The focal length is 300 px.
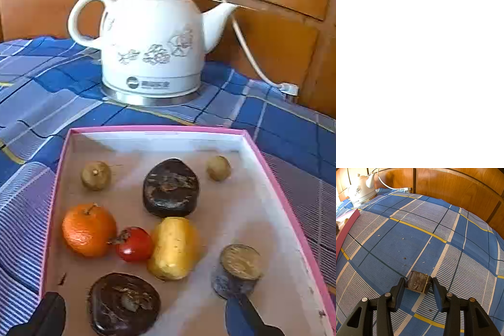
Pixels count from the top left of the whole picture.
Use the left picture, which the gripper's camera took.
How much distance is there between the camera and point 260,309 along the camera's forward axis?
186 mm

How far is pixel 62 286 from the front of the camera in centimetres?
18.2

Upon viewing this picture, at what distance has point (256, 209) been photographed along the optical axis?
262 mm

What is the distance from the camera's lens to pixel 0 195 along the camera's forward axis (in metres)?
0.242

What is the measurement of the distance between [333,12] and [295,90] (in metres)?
0.168

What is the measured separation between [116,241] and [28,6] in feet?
2.221

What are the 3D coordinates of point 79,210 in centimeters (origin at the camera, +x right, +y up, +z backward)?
(-6.0, -2.8, -19.5)

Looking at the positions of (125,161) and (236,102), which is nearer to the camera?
(125,161)

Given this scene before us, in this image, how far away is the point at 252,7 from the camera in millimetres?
455

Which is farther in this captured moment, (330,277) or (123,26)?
(123,26)

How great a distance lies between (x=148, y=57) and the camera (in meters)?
0.357

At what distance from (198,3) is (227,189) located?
0.387 m

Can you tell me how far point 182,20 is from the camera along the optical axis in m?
0.347

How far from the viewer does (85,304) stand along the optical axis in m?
0.174

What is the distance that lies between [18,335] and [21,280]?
12.9 cm

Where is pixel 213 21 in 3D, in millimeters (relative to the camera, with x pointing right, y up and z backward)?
(66, 207, -373)

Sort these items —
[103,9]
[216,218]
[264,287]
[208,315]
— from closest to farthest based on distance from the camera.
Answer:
[208,315] → [264,287] → [216,218] → [103,9]

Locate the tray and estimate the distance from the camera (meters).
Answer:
[274,236], 0.238 meters
